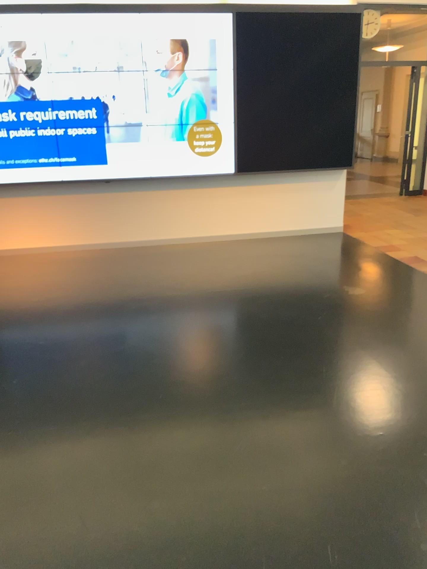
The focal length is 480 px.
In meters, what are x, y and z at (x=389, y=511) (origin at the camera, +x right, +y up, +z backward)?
(0.71, -0.94, -1.92)

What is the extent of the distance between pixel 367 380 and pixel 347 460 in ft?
2.53

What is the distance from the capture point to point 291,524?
1874 mm

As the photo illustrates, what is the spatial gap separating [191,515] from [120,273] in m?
3.33

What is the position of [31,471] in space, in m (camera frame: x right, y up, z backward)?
(-0.84, -0.89, -2.20)

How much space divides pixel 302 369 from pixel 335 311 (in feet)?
3.39

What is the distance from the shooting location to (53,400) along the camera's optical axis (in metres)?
2.75

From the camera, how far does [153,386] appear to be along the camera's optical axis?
2.86m

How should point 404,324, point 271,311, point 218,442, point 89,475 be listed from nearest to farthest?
point 89,475 < point 218,442 < point 404,324 < point 271,311

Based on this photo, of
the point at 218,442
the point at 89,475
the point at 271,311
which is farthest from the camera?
the point at 271,311

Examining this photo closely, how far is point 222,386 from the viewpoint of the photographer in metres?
2.85

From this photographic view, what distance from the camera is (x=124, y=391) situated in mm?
2822

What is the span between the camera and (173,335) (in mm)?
3543

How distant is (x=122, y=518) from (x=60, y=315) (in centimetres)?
234

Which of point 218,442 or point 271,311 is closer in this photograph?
point 218,442

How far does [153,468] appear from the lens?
2188 mm

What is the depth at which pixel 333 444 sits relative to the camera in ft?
7.61

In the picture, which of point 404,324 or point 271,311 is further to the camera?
point 271,311

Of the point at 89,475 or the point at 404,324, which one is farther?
the point at 404,324

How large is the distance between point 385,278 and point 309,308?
1.17m

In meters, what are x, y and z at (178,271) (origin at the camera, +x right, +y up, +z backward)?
(-0.36, 0.07, -4.97)

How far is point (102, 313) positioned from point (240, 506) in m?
2.37

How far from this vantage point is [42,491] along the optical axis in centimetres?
208
